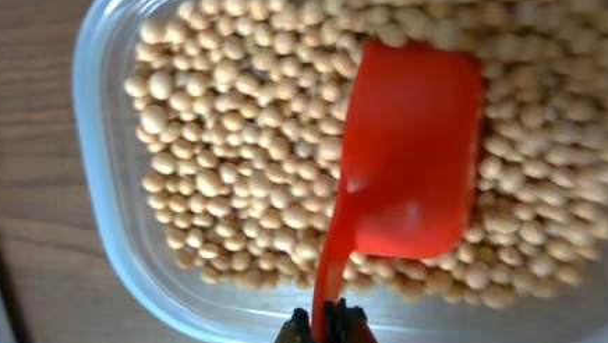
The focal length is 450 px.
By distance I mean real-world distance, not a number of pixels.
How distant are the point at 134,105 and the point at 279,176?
1.92 inches

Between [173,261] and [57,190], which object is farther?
[57,190]

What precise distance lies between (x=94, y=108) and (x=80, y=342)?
0.191m

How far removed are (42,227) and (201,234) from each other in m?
0.140

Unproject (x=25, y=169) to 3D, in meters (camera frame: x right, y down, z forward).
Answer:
(-0.143, -0.001, 0.234)

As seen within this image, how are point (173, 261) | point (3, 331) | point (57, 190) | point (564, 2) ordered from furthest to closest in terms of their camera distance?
point (3, 331) > point (57, 190) > point (173, 261) > point (564, 2)

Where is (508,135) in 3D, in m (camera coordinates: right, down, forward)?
(0.058, -0.010, 0.127)

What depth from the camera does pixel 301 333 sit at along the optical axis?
0.087 meters

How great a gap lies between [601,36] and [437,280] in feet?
0.272

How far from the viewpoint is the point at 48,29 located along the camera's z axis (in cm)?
20.7

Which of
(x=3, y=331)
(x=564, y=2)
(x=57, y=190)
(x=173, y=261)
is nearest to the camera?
(x=564, y=2)

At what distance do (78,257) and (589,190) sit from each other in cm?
23.8

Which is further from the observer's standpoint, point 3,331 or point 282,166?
point 3,331

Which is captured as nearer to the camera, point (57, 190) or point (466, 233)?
point (466, 233)

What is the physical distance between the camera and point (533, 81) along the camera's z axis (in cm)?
12.1

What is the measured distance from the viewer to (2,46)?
0.216 metres

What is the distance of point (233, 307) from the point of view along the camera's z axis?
0.152 metres

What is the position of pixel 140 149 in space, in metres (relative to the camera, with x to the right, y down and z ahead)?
(-0.051, -0.007, 0.142)

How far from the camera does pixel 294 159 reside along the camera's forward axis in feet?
0.465

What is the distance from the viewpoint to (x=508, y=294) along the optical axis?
0.457ft

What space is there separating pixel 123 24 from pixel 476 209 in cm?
11.3

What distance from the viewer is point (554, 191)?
130mm

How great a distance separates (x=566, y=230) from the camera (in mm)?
132
